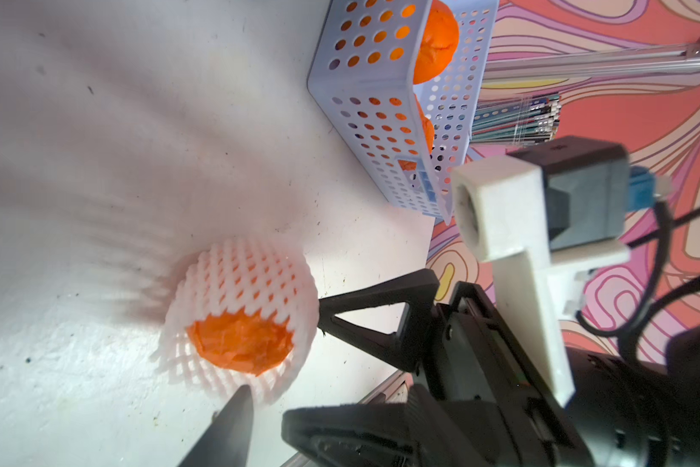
| the orange near (245, 344) depth | 5.1 in |
| the orange near (245, 344) sideways distance from gripper | left by 1.5 in |
